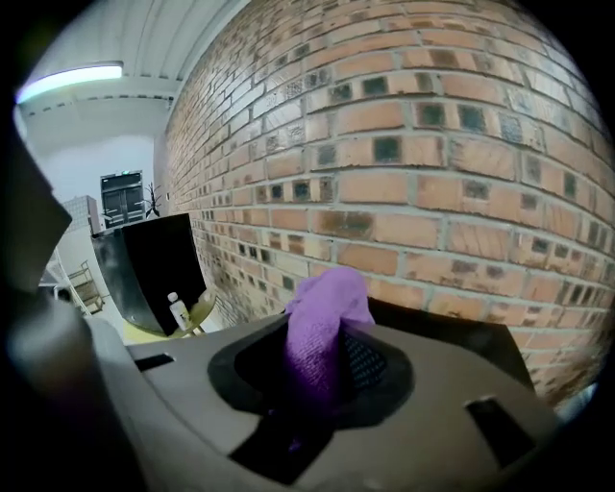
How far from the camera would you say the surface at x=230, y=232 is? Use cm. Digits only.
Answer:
52.1
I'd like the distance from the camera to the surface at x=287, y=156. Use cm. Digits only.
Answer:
29.0
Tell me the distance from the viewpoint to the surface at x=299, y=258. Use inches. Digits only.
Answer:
13.7
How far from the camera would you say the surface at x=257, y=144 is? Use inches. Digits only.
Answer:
13.1
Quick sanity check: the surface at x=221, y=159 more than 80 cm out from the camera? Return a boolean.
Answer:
False
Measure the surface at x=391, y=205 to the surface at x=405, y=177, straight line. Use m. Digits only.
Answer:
0.048
